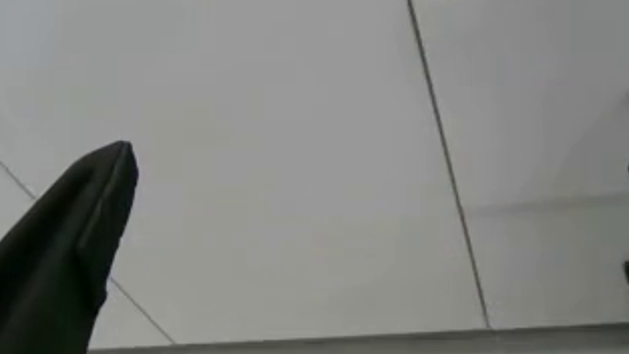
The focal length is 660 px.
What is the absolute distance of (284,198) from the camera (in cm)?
56.6

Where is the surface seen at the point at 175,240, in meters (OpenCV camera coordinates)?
(-0.133, 0.061, 0.630)

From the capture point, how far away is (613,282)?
0.601 meters

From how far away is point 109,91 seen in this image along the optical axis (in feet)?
1.656

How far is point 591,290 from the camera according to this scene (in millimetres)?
615

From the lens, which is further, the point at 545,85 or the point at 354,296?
the point at 354,296

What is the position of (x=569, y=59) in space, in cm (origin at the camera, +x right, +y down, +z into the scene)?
(16.8, -7.7, 43.0)

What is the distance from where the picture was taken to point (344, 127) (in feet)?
1.635

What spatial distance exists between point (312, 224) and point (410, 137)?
0.136 meters

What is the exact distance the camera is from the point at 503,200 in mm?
534

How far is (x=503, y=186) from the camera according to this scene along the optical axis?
522mm

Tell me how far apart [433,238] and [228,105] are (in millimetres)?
218

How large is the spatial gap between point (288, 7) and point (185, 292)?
37.0 centimetres

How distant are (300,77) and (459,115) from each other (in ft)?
0.387

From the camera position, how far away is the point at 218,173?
1.817 ft

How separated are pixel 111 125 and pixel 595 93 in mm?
365

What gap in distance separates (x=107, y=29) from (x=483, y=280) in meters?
0.396

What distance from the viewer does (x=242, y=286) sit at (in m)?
0.673

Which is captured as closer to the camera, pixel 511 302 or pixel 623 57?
pixel 623 57

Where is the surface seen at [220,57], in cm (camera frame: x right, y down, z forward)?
(-6.7, -8.3, 46.7)

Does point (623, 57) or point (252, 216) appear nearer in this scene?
point (623, 57)
